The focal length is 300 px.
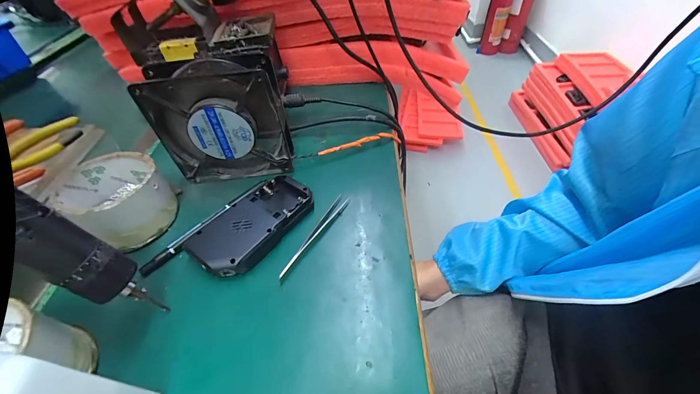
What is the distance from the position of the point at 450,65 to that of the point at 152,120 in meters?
0.415

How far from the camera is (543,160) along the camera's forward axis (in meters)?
1.409

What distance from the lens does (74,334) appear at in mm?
216

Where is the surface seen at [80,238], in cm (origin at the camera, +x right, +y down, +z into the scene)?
(-17.6, 2.7, 19.5)

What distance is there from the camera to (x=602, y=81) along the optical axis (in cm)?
128.6

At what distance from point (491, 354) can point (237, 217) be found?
323mm

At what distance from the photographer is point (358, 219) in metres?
0.294

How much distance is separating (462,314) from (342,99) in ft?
1.171

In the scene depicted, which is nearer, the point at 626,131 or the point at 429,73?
the point at 626,131

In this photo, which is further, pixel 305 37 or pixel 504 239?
pixel 305 37

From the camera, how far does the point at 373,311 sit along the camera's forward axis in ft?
0.758

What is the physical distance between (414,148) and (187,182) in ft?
4.263

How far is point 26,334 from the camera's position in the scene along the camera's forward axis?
0.578ft

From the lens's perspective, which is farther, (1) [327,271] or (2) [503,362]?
(2) [503,362]

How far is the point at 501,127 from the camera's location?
2427mm

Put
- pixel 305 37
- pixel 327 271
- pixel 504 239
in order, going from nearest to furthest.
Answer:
1. pixel 327 271
2. pixel 504 239
3. pixel 305 37

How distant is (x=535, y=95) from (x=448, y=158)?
59.9cm

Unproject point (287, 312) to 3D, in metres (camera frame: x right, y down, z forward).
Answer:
(-0.048, 0.089, 0.232)

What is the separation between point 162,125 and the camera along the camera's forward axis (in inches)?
11.31

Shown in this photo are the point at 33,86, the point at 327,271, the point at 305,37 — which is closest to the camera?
the point at 327,271

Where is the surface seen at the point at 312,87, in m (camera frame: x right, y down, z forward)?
(-0.059, -0.173, 0.473)

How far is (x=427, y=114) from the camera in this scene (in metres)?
1.511

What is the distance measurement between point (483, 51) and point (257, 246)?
2.479m
